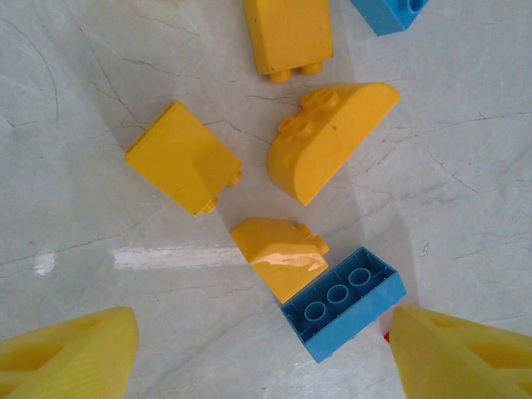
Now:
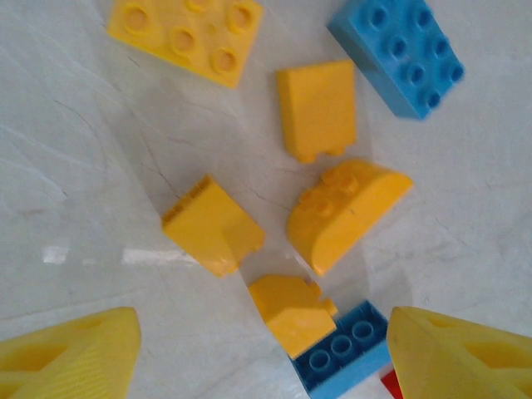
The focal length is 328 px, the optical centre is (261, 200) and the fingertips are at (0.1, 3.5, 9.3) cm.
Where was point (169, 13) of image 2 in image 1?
out of view
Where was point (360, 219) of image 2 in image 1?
[344, 137]
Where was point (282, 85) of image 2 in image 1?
out of view
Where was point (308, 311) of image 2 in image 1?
[297, 247]
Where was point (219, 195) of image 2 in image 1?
[187, 118]
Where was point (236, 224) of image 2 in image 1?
[209, 152]
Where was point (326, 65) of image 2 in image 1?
out of view
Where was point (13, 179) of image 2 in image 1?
out of view
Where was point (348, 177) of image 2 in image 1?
[328, 94]
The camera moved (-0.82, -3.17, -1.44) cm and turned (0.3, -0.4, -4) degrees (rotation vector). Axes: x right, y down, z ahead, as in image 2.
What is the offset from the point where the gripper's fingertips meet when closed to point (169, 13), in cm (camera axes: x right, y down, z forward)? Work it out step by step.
In image 1: out of view, so can't triangulate
Depth ≈ 11.1 cm
Right of the camera = (x - centre x) × depth / focal length = (169 - 261) × 11.1 / 328 = -3.1 cm
Down from the camera = (y - centre y) × depth / focal length = (13 - 200) × 11.1 / 328 = -6.3 cm
From the fingertips = (right, down, depth) - fingertips = (-3.1, -6.3, 11.1) - (0.1, 3.5, 9.3) = (-3.2, -9.8, 1.8) cm
Between the fingers? no
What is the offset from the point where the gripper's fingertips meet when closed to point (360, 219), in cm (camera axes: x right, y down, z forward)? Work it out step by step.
In image 1: (344, 137)
Lens distortion: small
Without the rotation = (344, 137) rotated by (-0.3, 0.4, 4) degrees = (350, 145)
Disparity in y = 145 - 219 = -74 px
Pixels from centre = 145 - 200 = -55 px
Depth = (focal length × move down - pixels from centre × move ahead) / disparity = (328 × (-3.17) - (-55) × (-1.44)) / (-74) = (-1039.76 - 79.2) / (-74) = -1118.96 / (-74) = 15.1 cm
Right of the camera = (x - centre x) × depth / focal length = (360 - 261) × 15.1 / 328 = 4.6 cm
Down from the camera = (y - centre y) × depth / focal length = (219 - 200) × 15.1 / 328 = 0.9 cm
From the fingertips = (right, down, depth) - fingertips = (4.6, 0.9, 15.1) - (0.1, 3.5, 9.3) = (4.5, -2.6, 5.8) cm
Between the fingers? no
